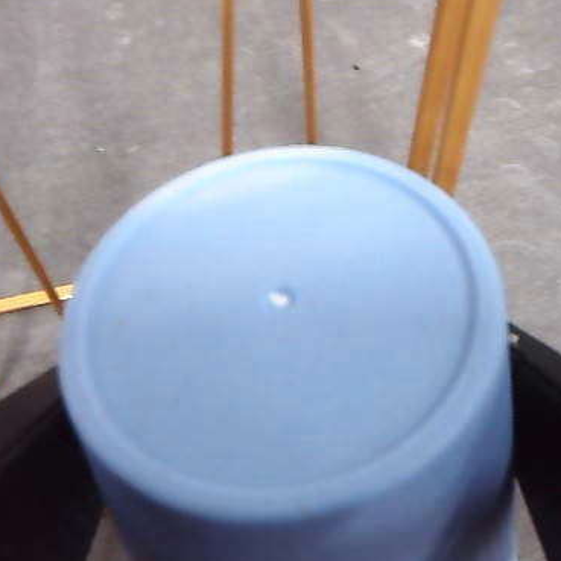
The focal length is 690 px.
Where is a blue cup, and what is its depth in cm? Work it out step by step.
Location: (286, 377)
Opposite edges: (61, 357), (507, 357)
Size in pixels = 507 - 61 = 446 px
Real size ≈ 5.4 cm
Depth = focal length · real size / size in pixels = 690 · 5.4 / 446 = 8.4 cm
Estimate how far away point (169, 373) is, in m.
0.082
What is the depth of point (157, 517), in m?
0.076
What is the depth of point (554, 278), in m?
0.275
